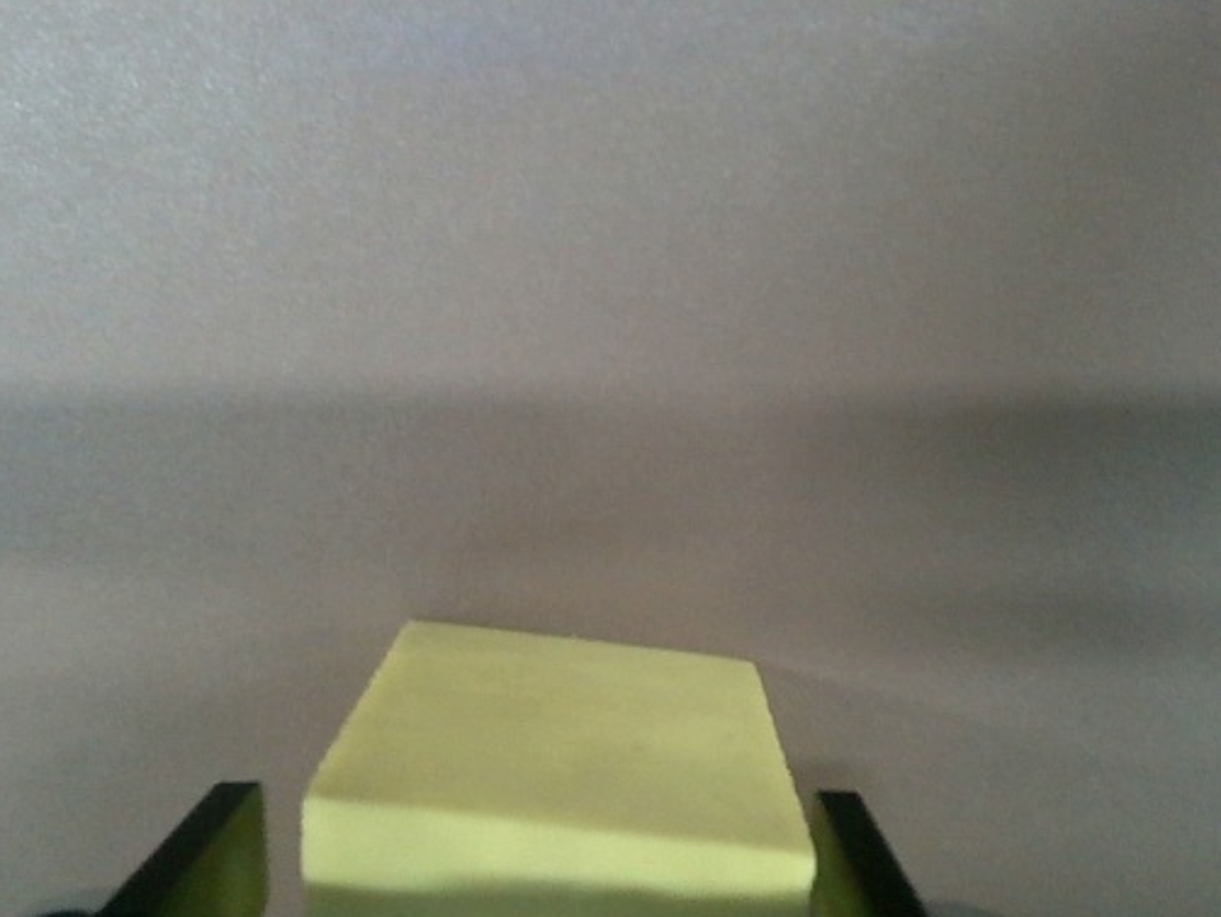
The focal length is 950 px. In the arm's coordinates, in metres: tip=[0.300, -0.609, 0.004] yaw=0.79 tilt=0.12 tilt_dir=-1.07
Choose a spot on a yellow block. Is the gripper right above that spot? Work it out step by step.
Yellow block: pixel (555, 828)
Where the gripper would land: (539, 838)
Gap right in the picture ≈ 0.007 m
Gap up in the picture ≈ 0.031 m
Picture right, in the arm's axes = (cos(yaw), sin(yaw)) = (cos(0.79), sin(0.79)) = (0.704, 0.710)
Picture up, in the arm's axes = (-sin(yaw), cos(yaw)) = (-0.710, 0.704)
Move = gap right · picture right + gap up · picture up = 0.007 · (0.704, 0.710) + 0.031 · (-0.710, 0.704) = (-0.017, 0.027) m
Goal = tip + move = (0.300, -0.609) + (-0.017, 0.027) = (0.283, -0.582) m
Distance to move = √((-0.017)² + 0.027²) = 0.032 m
Lined up (within 0.02 m)? 0.032 ≥ 0.02, so no
